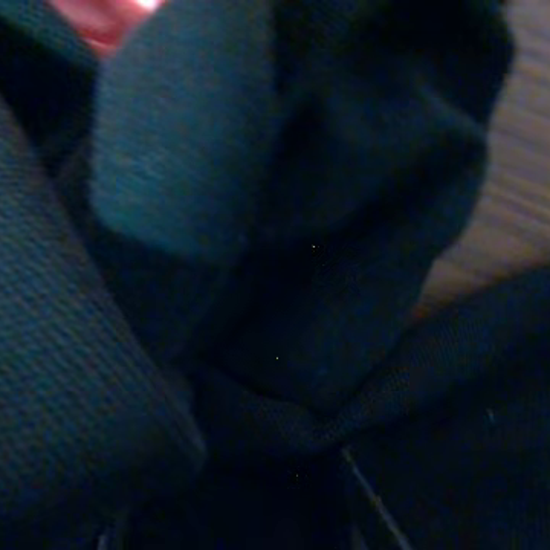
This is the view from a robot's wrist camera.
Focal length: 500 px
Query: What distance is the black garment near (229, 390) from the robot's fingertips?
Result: 1.4 centimetres
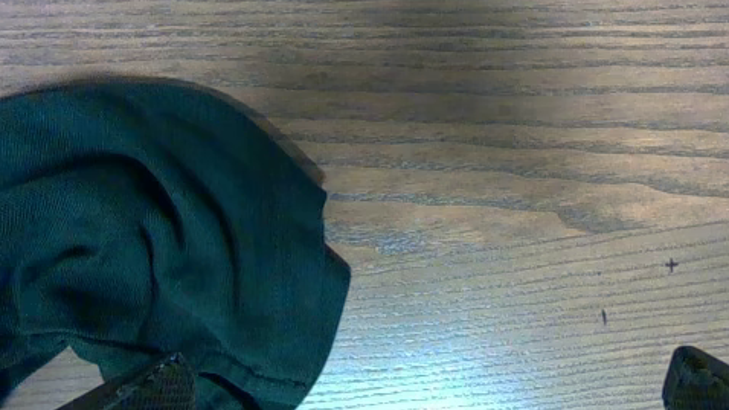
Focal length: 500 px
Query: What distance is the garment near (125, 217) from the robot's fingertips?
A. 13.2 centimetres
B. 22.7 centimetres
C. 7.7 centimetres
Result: A. 13.2 centimetres
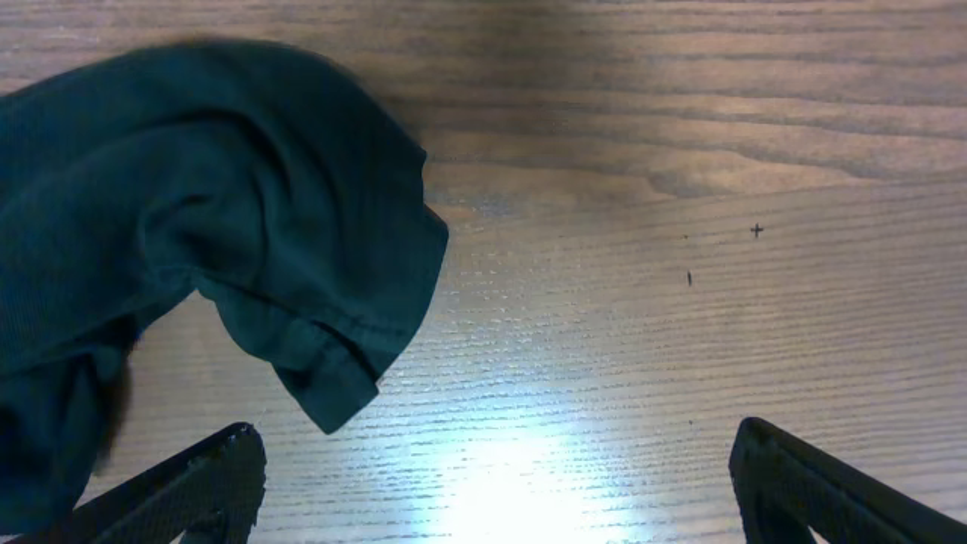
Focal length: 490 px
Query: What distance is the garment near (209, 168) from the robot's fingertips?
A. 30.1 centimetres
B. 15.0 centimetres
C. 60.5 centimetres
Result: B. 15.0 centimetres
